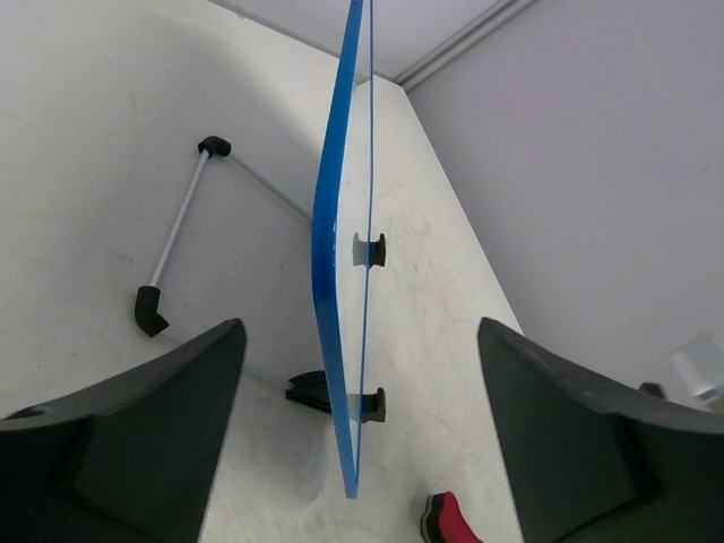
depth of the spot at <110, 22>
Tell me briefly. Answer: Looks like 284 mm.
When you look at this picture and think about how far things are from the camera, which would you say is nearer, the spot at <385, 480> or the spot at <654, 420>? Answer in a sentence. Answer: The spot at <654, 420> is nearer the lens.
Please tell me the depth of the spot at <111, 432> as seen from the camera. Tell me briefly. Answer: About 74 mm from the camera.
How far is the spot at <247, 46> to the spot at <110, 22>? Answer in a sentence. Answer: That's roughly 144 mm.
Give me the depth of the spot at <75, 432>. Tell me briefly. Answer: About 65 mm.
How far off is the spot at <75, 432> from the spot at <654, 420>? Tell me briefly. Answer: Around 87 mm.
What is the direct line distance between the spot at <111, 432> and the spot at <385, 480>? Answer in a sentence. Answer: It's about 275 mm.
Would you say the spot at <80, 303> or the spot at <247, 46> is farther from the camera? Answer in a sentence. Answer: The spot at <247, 46> is deeper.
